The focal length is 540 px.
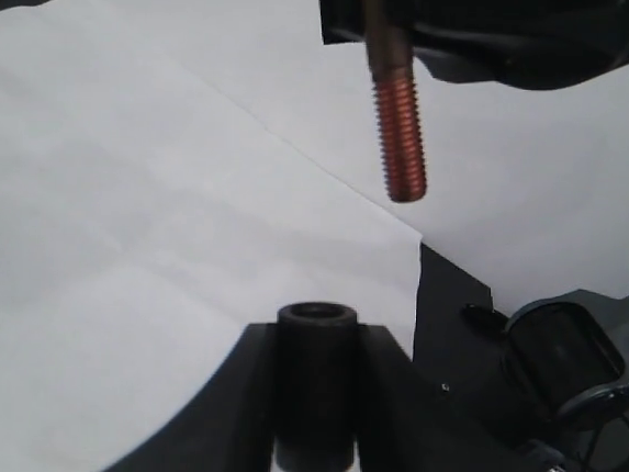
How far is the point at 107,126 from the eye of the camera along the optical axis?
546mm

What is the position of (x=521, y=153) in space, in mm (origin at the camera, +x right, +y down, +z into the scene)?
(252, -101, 662)

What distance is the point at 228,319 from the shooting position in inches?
18.07

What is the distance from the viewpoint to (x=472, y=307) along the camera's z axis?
684 mm

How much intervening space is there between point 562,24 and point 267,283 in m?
0.407

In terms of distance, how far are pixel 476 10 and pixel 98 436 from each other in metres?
0.317

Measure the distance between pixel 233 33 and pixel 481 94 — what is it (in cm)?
31.7

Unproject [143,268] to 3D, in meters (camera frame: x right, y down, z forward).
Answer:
(-0.141, 0.027, 0.446)

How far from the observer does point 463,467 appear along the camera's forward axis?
0.223ft

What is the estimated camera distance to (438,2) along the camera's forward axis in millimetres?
148

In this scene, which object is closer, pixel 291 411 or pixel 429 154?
pixel 291 411

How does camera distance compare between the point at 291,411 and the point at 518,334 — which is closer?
the point at 291,411

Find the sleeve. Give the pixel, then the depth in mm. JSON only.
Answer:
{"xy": [315, 386], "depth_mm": 107}

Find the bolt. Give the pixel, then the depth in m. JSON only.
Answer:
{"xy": [397, 134], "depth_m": 0.160}

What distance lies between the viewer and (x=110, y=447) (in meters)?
0.335

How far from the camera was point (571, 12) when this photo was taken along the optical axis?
0.135m

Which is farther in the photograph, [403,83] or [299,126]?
[299,126]

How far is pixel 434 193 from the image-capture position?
72.3 cm

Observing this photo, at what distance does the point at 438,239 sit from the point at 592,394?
0.372 meters
